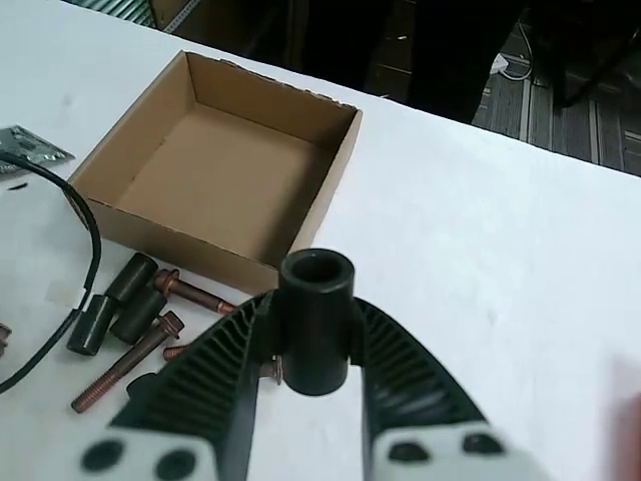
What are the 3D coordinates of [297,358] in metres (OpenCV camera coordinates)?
(-0.009, 0.035, 0.133)

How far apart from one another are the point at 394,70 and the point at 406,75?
36 mm

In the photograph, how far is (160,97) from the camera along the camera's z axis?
0.345 metres

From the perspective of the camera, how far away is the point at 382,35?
3.121 ft

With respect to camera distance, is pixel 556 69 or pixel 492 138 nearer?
pixel 492 138

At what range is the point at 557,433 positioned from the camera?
0.935ft

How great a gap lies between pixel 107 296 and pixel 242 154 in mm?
152

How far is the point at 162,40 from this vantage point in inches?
17.18

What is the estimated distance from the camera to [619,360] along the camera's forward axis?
0.316 meters

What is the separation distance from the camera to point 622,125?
56.83 inches

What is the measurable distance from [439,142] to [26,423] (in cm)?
36.3

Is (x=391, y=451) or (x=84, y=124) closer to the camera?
(x=391, y=451)

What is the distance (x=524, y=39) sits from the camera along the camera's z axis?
161.6cm

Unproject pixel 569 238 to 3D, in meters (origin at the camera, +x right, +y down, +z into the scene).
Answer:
(0.193, -0.001, 0.365)

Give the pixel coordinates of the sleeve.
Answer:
(318,286)

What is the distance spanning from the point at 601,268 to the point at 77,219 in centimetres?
39.6

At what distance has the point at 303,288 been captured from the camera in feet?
0.391

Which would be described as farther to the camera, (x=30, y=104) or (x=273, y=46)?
(x=273, y=46)
